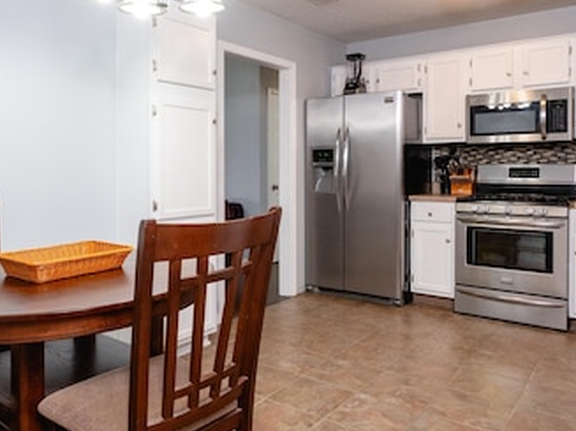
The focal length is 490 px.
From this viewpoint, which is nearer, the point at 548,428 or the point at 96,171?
the point at 548,428

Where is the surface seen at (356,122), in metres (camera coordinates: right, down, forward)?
(0.59, -0.83, 4.29)

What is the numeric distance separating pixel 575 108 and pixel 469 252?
1355mm

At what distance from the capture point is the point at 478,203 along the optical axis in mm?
3953

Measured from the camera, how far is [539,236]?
3.76 meters

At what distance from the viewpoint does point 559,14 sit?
407 cm

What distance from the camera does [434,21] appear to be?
173 inches

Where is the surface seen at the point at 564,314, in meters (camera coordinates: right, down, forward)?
(1.96, 0.68, 3.73)

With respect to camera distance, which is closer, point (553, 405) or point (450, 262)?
point (553, 405)

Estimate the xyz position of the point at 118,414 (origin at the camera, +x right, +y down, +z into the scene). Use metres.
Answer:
(-0.45, 0.52, 1.35)

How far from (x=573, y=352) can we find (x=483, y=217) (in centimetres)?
109

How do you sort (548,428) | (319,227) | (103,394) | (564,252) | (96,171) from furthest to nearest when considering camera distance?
(319,227) > (564,252) > (96,171) > (548,428) > (103,394)

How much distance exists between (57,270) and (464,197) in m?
3.30

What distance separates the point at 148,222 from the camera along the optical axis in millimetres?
1071

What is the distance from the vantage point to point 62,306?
1.30 meters

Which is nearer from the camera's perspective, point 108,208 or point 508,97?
point 108,208

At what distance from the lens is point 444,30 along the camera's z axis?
4596 millimetres

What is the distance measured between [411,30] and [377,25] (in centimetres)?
41

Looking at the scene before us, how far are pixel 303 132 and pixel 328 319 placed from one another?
67.3 inches

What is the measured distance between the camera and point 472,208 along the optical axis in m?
3.98

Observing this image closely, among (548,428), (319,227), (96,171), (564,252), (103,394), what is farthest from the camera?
(319,227)

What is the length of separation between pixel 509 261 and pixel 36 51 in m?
3.53

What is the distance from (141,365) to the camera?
1.20 meters
